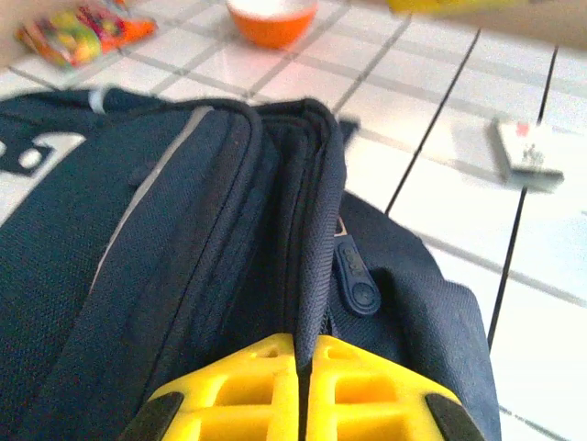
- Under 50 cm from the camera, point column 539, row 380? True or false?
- true
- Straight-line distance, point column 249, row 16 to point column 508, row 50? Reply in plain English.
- Measured point to point, point column 249, row 16 and point column 508, row 50 are 34.9 cm apart.
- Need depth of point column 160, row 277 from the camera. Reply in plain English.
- From where the picture was taken, point column 160, row 277 is about 12.0 cm away.
